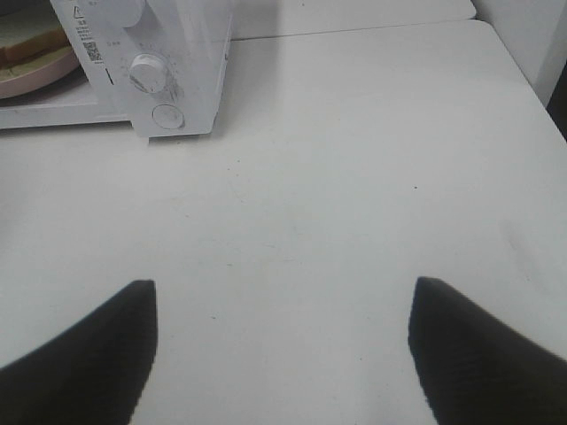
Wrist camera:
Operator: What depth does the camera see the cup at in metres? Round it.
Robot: No cup in this image.
